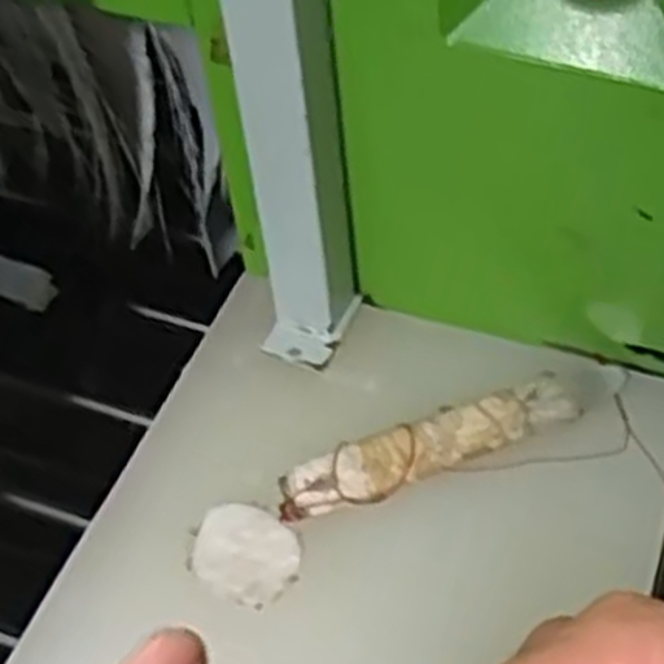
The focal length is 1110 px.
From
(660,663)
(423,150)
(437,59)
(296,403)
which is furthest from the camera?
(296,403)

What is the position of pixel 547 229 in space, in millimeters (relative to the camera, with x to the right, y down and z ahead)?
(94, -45, 479)

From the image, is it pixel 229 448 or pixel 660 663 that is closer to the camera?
pixel 660 663

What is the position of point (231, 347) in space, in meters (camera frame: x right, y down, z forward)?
(-0.049, 0.007, 0.556)

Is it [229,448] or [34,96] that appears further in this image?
[34,96]

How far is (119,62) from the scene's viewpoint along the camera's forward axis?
544 mm

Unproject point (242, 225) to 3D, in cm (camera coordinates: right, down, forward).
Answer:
(-4.4, -5.3, 55.5)

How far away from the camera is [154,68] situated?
54.3cm

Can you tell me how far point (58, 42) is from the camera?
21.25 inches

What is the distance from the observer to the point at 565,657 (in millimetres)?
229

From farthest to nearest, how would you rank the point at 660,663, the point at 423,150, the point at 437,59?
the point at 423,150, the point at 437,59, the point at 660,663

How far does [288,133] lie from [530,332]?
16.0 cm

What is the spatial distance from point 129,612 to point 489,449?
0.165 m

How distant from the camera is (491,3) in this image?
0.414m

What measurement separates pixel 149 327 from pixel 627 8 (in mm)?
355

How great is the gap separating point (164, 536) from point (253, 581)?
1.81 inches

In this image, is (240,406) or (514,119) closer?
(514,119)

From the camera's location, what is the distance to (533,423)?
499 mm

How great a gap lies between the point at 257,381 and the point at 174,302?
0.119m

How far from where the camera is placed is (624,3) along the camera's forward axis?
1.293ft

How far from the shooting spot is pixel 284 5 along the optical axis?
1.327ft

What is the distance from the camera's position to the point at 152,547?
1.591ft

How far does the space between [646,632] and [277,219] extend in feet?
0.978
